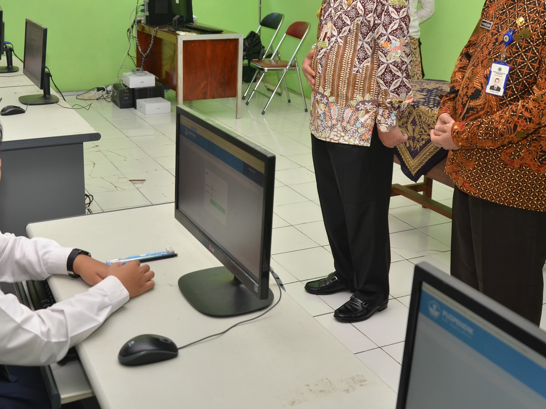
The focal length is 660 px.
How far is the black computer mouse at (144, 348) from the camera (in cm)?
134.7
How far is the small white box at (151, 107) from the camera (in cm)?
641.4
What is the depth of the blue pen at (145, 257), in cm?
180.9
